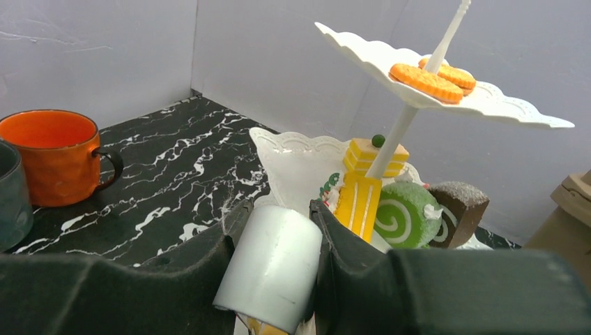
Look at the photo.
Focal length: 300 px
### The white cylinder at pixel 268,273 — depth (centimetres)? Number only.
7.2

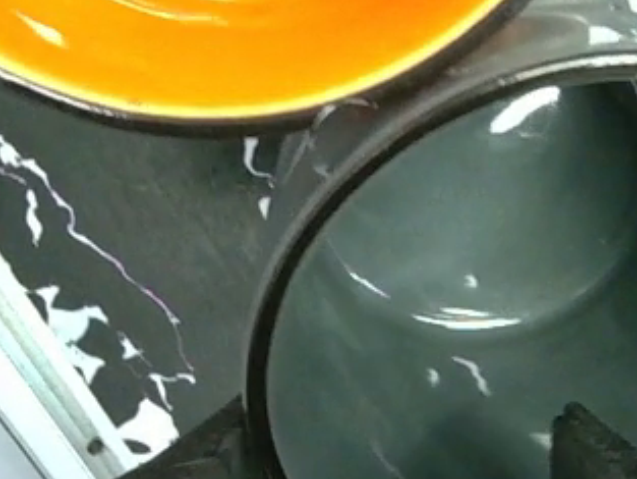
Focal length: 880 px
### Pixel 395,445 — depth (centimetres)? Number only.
15.1

